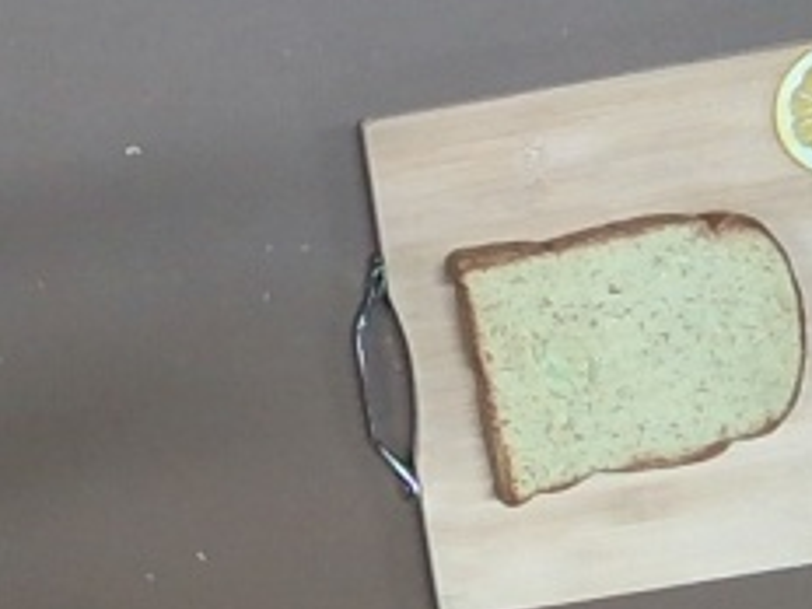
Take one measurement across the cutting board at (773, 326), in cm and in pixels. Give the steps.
Real size ≈ 23.7 cm
Endpoints: (734, 57), (809, 562)
Apparent size = √((809 - 734)² + (562 - 57)²) = 511 px
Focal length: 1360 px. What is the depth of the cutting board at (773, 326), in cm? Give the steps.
Distance = focal length × real size / apparent size = 1360 × 23.7 / 511 = 63.1 cm
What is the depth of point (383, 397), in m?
0.62
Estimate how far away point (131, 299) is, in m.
0.61
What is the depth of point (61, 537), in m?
0.63
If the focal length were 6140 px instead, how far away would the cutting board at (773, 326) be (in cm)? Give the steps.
Distance = focal length × real size / apparent size = 6140 × 23.7 / 511 = 284.8 cm
